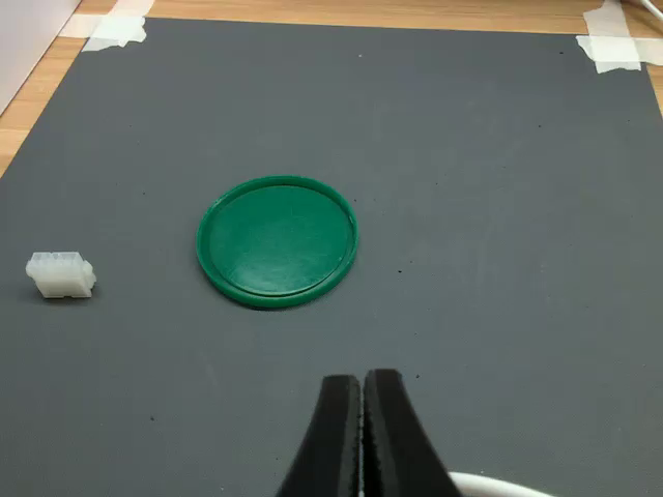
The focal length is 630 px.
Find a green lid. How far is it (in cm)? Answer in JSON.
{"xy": [279, 240], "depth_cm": 33.4}
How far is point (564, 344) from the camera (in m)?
0.290
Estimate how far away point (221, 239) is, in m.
0.337
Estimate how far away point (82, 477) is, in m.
0.266
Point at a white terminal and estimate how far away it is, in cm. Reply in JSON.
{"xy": [61, 276], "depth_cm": 30.9}
